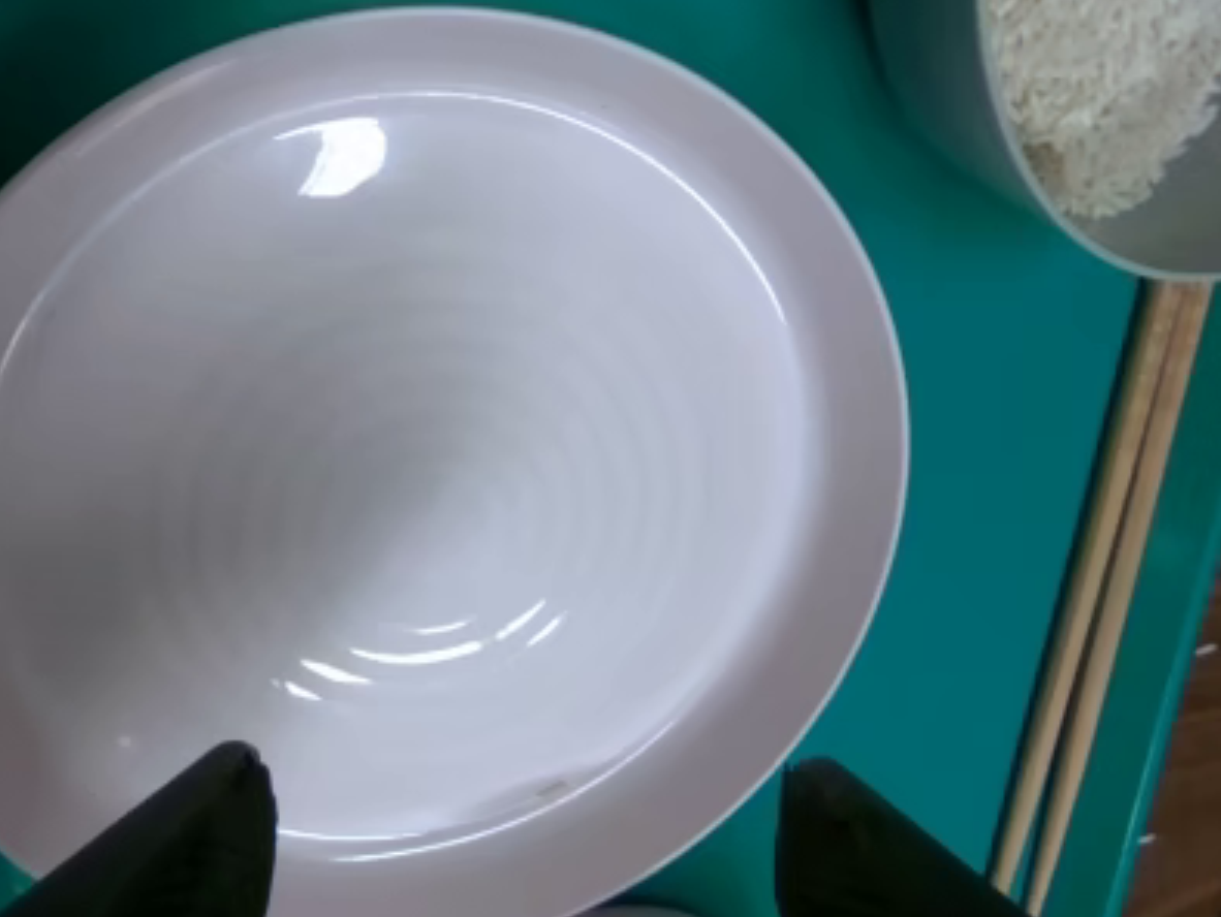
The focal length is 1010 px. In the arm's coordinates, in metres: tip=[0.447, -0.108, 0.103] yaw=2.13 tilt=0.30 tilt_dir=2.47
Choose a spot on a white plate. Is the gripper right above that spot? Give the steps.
White plate: pixel (385, 466)
Spot straight below the gripper: (369, 438)
Error right in the picture ≈ 0.002 m
Error up in the picture ≈ -0.006 m
Picture right, in the arm's axes = (cos(yaw), sin(yaw)) = (cos(2.13), sin(2.13)) = (-0.531, 0.848)
Picture up, in the arm's axes = (-sin(yaw), cos(yaw)) = (-0.848, -0.531)
Move = error right × picture right + error up × picture up = 0.002 × (-0.531, 0.848) + (-0.006) × (-0.848, -0.531) = (0.004, 0.005) m
New position = tip + move = (0.447, -0.108) + (0.004, 0.005) = (0.451, -0.103) m
Length of the move = √(0.004² + 0.005²) = 0.006 m
Lined up (within 0.02 m)? 0.006 < 0.02, so yes
